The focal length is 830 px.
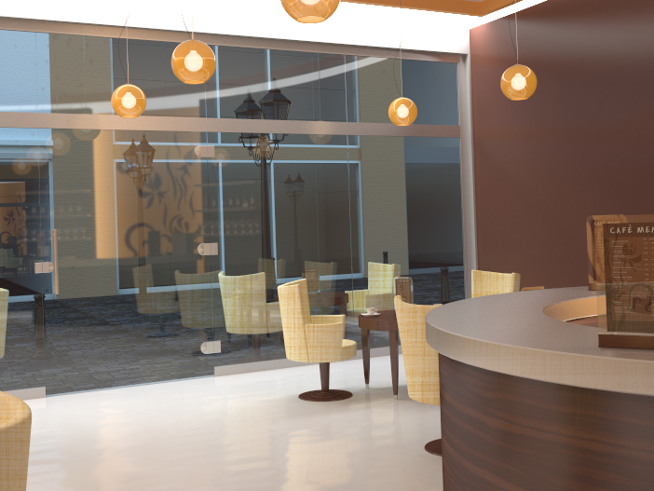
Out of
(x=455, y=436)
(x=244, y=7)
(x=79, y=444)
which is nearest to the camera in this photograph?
(x=455, y=436)

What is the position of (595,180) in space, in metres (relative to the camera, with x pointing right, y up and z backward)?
(2.65, 0.64, -8.08)

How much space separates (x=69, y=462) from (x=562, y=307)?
342cm

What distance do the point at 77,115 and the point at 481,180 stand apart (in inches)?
183

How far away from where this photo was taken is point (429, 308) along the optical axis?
5.20 metres

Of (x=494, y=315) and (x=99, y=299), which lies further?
(x=99, y=299)

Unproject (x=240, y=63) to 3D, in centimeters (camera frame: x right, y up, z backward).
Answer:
(-90, 191, -860)

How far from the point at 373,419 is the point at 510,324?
336 cm

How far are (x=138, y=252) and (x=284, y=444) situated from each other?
3098mm

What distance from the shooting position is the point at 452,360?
3.24m

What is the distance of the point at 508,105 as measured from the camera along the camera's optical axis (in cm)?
925

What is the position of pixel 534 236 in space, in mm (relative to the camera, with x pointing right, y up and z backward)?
(2258, 103, -8970)

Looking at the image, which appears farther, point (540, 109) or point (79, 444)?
point (540, 109)

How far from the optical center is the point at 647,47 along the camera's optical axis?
734 centimetres

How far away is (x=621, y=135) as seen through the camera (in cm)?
771

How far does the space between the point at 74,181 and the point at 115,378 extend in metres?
1.93

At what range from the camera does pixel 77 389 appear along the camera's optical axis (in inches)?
311

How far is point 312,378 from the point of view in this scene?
819cm

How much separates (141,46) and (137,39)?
71mm

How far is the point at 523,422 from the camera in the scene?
277cm

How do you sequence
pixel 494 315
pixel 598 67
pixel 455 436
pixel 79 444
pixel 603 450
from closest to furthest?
pixel 603 450 < pixel 455 436 < pixel 494 315 < pixel 79 444 < pixel 598 67

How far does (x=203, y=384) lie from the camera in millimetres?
8115
